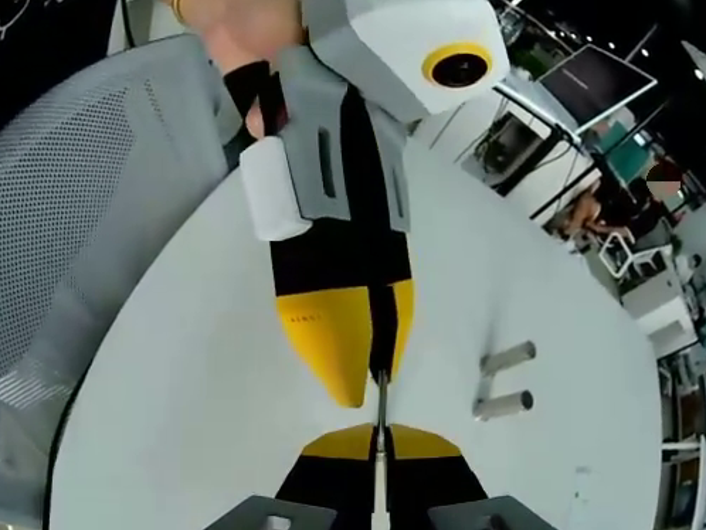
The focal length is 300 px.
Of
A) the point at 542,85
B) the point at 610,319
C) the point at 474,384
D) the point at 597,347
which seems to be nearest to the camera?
the point at 474,384

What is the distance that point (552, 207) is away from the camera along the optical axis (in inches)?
72.77

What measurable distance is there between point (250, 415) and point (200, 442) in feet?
0.152

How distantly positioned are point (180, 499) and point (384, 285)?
0.705 feet

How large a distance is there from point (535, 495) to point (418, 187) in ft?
1.465

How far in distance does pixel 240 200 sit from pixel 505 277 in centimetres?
36.2

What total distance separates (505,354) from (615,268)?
7.710 ft

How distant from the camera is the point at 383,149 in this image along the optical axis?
13.0cm

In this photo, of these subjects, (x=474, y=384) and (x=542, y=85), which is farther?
(x=542, y=85)

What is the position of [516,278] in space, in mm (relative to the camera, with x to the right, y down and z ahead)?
(245, 16, 406)

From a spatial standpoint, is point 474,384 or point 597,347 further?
point 597,347

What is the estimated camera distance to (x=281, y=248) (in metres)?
0.097

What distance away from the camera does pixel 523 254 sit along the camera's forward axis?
1.470 feet

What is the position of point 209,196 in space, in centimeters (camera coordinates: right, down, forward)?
(-15.9, -7.9, 30.2)

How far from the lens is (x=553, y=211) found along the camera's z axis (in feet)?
6.097

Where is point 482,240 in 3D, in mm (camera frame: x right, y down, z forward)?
(191, -39, 417)

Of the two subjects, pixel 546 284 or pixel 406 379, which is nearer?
pixel 406 379

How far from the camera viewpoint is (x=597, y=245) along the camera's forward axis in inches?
67.08

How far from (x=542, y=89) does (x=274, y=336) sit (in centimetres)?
83.9

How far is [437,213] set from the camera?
1.330 feet

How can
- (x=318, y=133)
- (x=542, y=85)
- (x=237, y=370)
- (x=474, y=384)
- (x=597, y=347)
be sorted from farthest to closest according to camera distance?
(x=542, y=85) > (x=597, y=347) > (x=474, y=384) > (x=237, y=370) > (x=318, y=133)

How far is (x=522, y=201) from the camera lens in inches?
75.07

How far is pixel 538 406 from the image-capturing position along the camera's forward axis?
0.983ft
